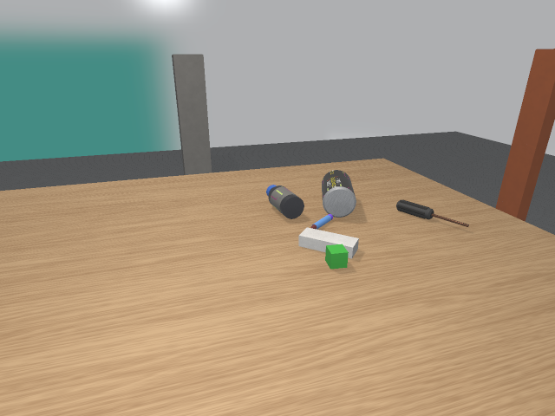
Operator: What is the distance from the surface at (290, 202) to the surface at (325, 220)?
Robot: 0.08 m
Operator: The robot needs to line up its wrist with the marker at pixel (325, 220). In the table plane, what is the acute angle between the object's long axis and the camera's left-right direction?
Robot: 53 deg
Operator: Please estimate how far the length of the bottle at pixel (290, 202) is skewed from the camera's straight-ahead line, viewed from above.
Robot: 24 deg
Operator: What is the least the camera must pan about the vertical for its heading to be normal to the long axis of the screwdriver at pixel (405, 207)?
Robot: 47 deg
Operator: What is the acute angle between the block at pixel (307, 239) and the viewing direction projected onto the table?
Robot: 63 deg
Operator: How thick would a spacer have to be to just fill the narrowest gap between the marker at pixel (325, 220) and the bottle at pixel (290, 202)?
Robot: 0.04 m
